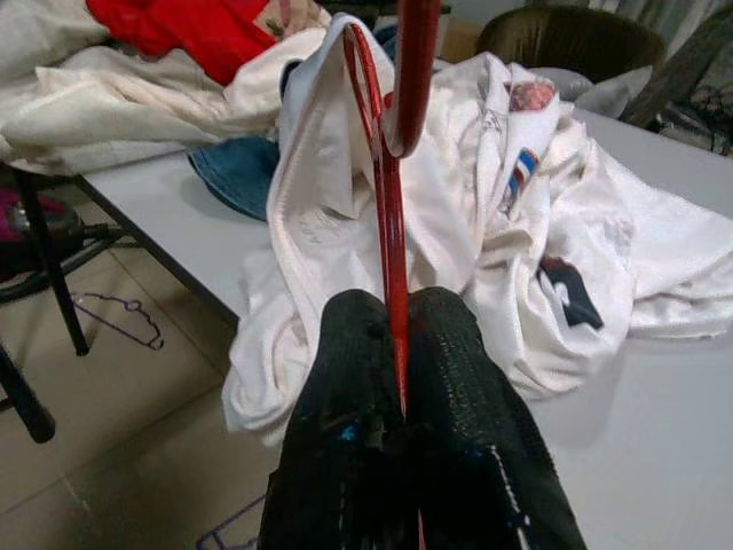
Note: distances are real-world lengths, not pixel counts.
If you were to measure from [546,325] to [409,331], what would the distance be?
0.192 meters

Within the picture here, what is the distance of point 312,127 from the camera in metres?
0.258

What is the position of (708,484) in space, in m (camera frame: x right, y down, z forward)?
(0.174, 0.115, 0.236)

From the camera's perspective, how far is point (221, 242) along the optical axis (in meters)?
0.348

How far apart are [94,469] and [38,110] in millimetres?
749

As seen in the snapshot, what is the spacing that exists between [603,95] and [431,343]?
1.491 meters

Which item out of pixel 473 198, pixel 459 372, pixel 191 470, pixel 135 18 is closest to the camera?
pixel 459 372

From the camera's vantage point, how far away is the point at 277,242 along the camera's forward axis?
0.275 m

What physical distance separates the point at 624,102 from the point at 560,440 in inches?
52.75

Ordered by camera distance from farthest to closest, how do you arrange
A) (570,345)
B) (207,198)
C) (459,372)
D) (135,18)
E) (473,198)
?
(135,18) > (207,198) > (473,198) > (570,345) > (459,372)

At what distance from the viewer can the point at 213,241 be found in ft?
1.145

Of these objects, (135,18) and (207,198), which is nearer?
(207,198)

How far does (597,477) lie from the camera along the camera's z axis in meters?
0.230

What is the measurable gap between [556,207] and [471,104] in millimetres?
109

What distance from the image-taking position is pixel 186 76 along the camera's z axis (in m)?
0.518

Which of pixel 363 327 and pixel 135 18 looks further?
pixel 135 18

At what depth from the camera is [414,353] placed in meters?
0.077

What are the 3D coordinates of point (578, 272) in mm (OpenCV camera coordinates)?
(132, 6, 290)

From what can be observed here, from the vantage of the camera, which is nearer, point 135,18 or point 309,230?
point 309,230

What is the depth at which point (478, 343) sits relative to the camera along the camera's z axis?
0.249ft

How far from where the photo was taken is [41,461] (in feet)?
2.908

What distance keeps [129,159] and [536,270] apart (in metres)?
0.367

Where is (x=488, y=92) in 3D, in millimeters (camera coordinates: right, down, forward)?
(103, -150, 403)
